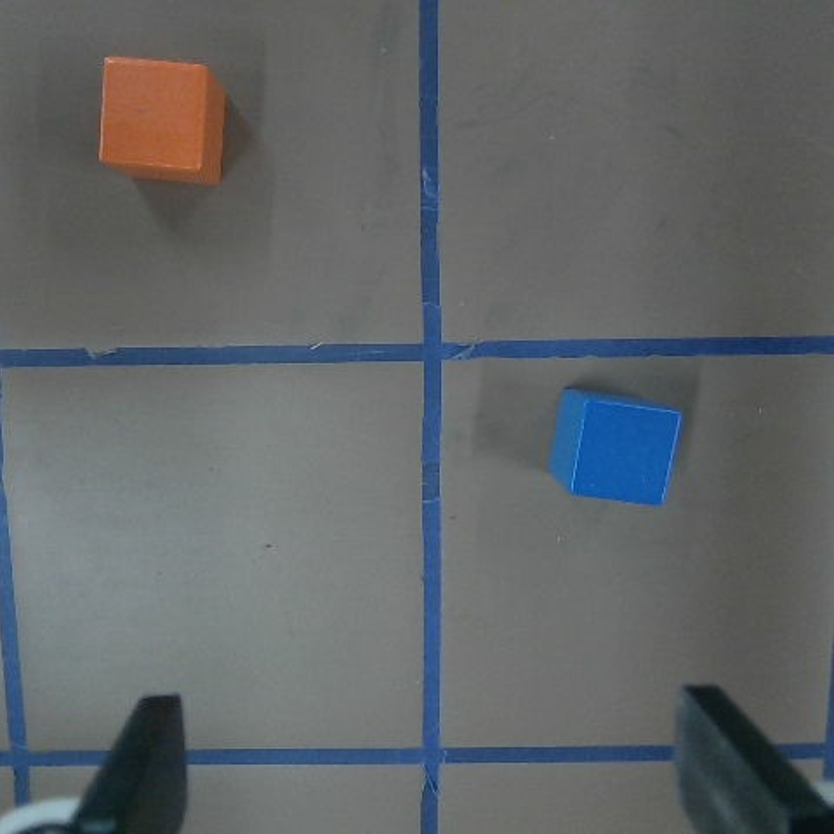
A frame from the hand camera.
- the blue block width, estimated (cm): 6.1
